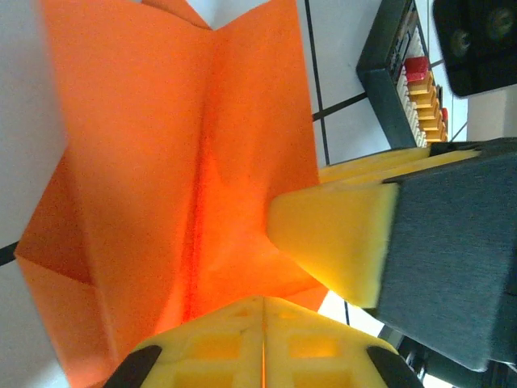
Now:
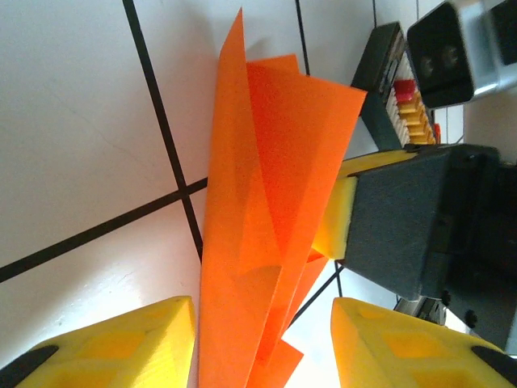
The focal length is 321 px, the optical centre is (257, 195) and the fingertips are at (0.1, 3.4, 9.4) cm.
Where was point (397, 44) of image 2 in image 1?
[409, 17]
